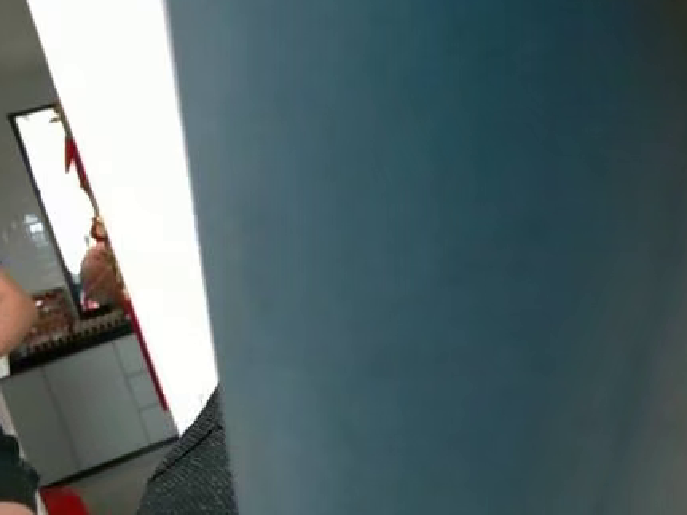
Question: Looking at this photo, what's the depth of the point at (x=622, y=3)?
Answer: 52 millimeters

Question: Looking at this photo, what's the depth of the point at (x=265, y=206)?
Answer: 69 millimeters

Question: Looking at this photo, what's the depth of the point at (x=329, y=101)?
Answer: 62 millimeters

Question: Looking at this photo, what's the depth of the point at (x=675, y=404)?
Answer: 60 millimeters

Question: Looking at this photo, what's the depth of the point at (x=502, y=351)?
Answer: 66 millimeters

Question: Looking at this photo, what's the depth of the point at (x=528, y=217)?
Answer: 61 millimeters

